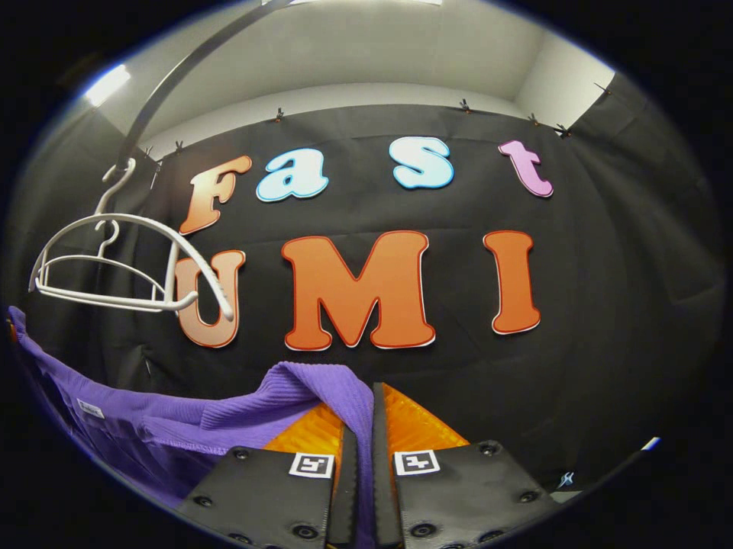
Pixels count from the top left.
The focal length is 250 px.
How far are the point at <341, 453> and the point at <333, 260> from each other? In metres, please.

0.591m

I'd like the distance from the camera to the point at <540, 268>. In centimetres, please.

60.5cm

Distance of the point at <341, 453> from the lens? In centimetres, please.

6.5cm

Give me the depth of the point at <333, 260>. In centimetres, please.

64.0cm

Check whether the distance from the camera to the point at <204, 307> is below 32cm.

no

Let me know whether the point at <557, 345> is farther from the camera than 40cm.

yes

